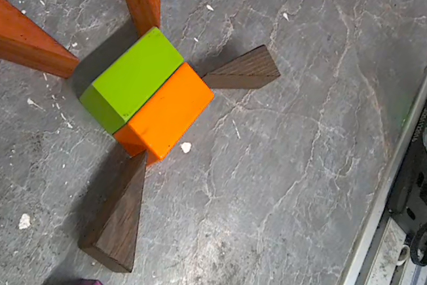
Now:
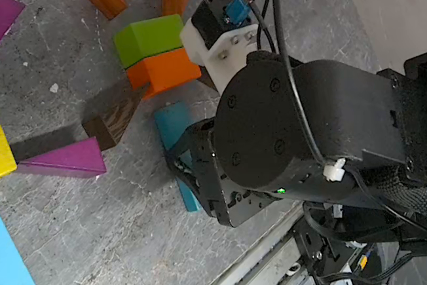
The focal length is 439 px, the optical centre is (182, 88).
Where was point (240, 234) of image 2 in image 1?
[326, 256]
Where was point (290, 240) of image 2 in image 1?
[388, 223]
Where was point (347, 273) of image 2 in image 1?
out of view
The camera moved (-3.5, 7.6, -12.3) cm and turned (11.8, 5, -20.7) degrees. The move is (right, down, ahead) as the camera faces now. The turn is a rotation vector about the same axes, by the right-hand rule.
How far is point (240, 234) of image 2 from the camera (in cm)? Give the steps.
Same point in image 1: (326, 256)
Lens distortion: small, but non-square pixels can throw off triangulation
Depth ≈ 42.3 cm
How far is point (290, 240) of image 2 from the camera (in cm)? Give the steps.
Same point in image 1: (388, 223)
Lens distortion: small, but non-square pixels can throw off triangulation
Depth ≈ 46.9 cm
